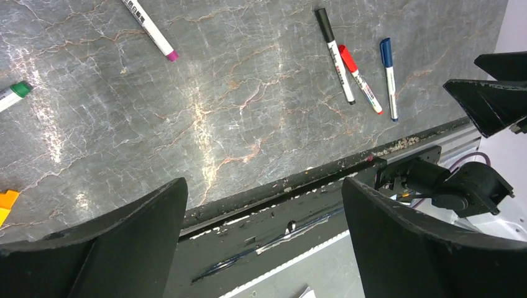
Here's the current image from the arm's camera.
If the image were flipped so that up becomes down, which side of the green-capped marker at (12, 94) would the pink-tipped marker at (149, 28) be on, left or right?
Right.
A hand sweeping in sideways from the right side of the frame would come level with which one first, the pink-tipped marker at (149, 28) or the green-capped marker at (12, 94)?
The pink-tipped marker.
